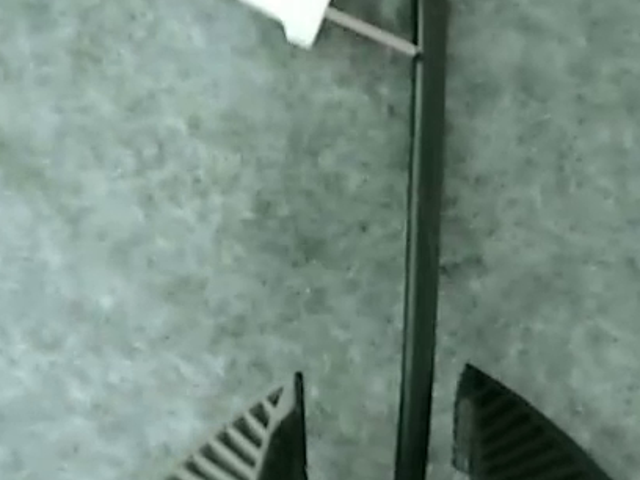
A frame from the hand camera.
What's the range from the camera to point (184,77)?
The distance from the camera to point (184,77) is 10.2cm.
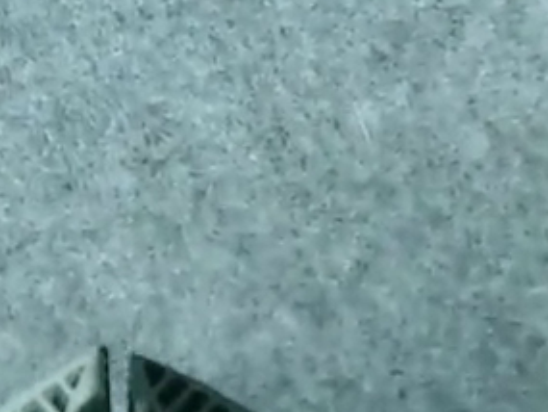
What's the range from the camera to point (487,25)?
The distance from the camera to point (487,25) is 14.5cm.
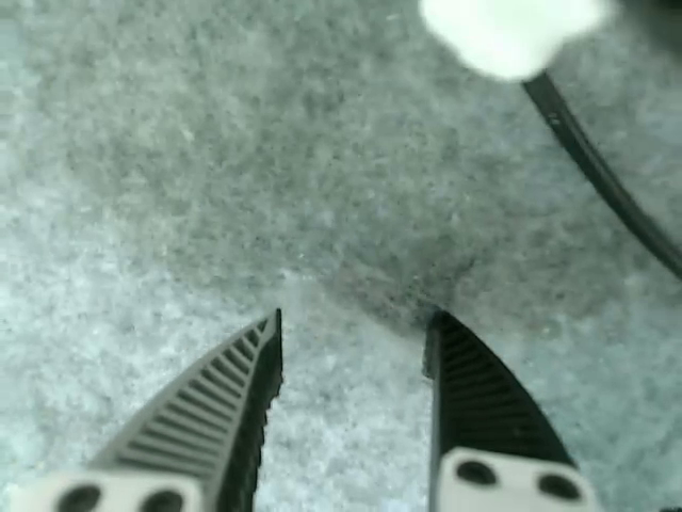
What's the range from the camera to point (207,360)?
The distance from the camera to point (207,360) is 9.8cm.
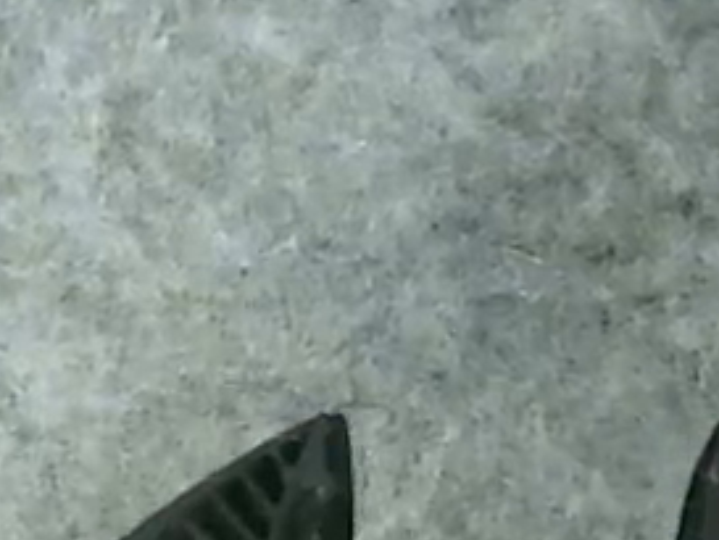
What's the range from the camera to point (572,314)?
The distance from the camera to point (572,314) is 16.6cm.
